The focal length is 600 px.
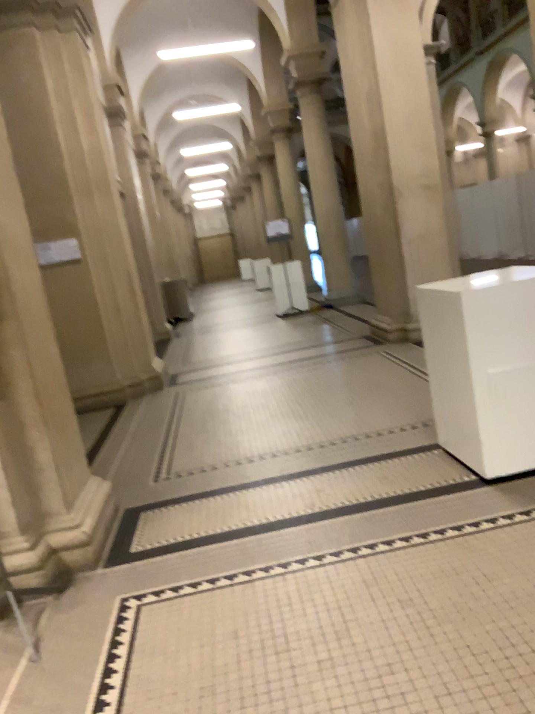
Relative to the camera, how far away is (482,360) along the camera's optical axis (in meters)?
2.92

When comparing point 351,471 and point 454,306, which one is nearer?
point 454,306

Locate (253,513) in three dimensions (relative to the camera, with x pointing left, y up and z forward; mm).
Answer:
(80, -844, 3203)

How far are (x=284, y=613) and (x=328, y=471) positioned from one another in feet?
4.44

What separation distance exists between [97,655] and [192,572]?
57 cm

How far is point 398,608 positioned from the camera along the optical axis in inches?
86.3

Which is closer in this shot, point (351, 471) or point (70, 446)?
point (70, 446)

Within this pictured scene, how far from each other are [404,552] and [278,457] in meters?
1.51

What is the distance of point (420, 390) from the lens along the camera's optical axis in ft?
15.9

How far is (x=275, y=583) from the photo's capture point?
250 cm

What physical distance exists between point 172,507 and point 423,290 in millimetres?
1859

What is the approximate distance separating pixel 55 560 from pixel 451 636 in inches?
70.8

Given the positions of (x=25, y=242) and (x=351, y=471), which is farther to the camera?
(x=351, y=471)

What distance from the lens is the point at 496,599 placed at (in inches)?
84.1

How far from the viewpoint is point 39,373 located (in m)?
2.99

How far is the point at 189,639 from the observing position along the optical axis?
7.34 ft

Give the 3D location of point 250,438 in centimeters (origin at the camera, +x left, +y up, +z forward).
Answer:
(13, -61, 444)

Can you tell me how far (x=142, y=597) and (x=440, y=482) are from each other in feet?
5.21

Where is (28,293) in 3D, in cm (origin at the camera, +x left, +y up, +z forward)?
(119, 31, 297)

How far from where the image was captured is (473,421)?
2994 mm

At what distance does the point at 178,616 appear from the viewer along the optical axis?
7.83 feet
